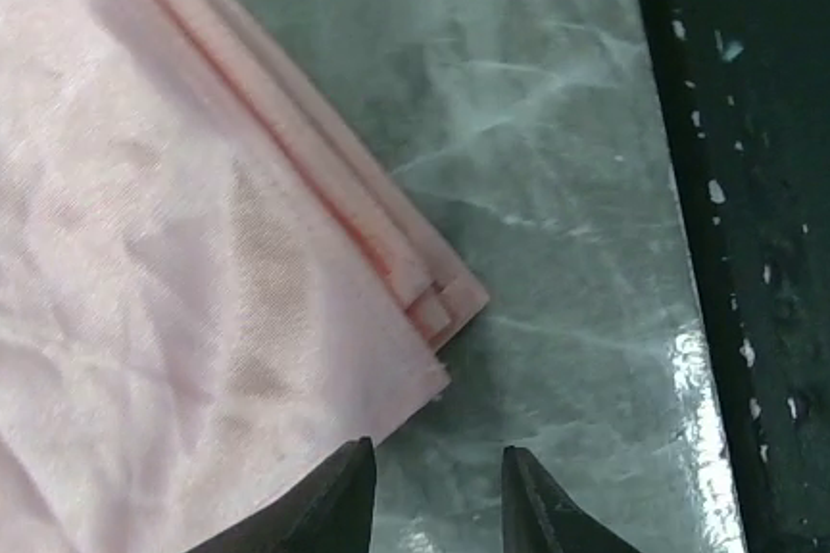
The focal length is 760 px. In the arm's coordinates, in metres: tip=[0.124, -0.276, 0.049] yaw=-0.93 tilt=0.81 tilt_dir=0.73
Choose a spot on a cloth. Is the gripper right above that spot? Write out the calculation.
Cloth: pixel (146, 285)
Going straight down, the gripper lands at: (457, 434)
Gap right in the picture ≈ -0.078 m
Gap up in the picture ≈ 0.036 m
Picture right, in the arm's axes = (cos(yaw), sin(yaw)) = (cos(-0.93), sin(-0.93)) = (0.598, -0.802)
Picture up, in the arm's axes = (-sin(yaw), cos(yaw)) = (0.802, 0.598)
Move = gap right × picture right + gap up × picture up = -0.078 × (0.598, -0.802) + 0.036 × (0.802, 0.598) = (-0.018, 0.084) m
Target = tip + move = (0.124, -0.276) + (-0.018, 0.084) = (0.106, -0.192) m
Length of the move = √((-0.018)² + 0.084²) = 0.086 m
Lined up (within 0.02 m)? 0.086 ≥ 0.02, so no
